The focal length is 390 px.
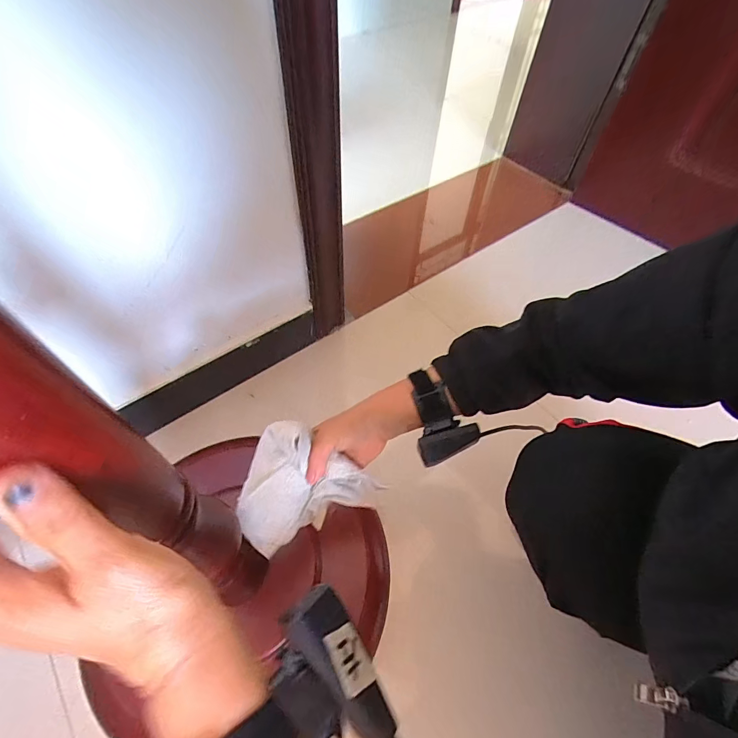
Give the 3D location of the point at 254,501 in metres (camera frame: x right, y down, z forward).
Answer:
(-0.125, 0.144, 0.427)

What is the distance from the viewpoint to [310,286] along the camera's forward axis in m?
0.709

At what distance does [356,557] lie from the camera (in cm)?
62.3

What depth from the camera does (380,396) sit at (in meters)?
0.448

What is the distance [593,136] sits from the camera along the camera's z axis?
3.389 feet

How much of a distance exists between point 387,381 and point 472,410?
47.7 cm

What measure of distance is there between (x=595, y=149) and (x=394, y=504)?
1.066 meters

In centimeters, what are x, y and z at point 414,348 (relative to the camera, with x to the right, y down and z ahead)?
(11.2, -5.1, 97.2)

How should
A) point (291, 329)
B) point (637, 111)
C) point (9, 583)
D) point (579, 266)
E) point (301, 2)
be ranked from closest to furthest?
1. point (9, 583)
2. point (301, 2)
3. point (291, 329)
4. point (637, 111)
5. point (579, 266)

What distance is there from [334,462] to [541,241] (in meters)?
0.958

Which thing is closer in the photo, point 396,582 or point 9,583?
point 9,583

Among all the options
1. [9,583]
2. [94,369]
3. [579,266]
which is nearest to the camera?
[9,583]

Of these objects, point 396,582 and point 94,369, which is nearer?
point 94,369

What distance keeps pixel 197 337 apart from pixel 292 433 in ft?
1.059

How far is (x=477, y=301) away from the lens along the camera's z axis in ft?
3.811

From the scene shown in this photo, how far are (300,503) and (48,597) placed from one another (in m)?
0.289

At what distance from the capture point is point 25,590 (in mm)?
163

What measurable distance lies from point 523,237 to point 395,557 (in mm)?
858

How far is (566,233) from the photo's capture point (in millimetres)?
1093

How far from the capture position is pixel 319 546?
1.960ft

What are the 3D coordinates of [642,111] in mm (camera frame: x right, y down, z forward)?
(648, -610, 929)

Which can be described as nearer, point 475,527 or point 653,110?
point 475,527

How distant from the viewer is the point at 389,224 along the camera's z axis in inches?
46.83
